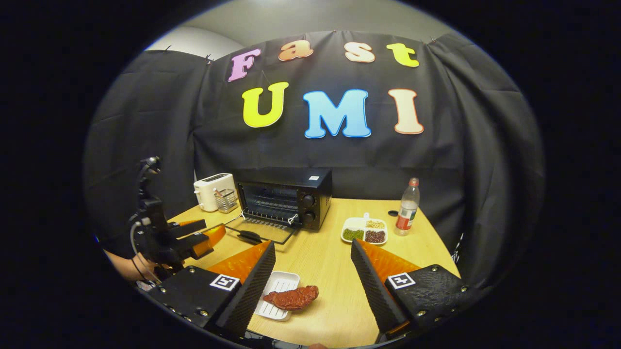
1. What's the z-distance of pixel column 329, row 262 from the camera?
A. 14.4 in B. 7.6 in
A
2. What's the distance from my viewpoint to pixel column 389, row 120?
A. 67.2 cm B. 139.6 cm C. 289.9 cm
A
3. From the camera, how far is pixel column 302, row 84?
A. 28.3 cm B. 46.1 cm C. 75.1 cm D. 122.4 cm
C
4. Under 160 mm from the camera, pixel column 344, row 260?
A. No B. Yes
A
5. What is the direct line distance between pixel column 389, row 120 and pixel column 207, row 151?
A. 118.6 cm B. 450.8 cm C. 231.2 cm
A
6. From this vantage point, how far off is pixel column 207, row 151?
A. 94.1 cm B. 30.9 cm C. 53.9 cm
A
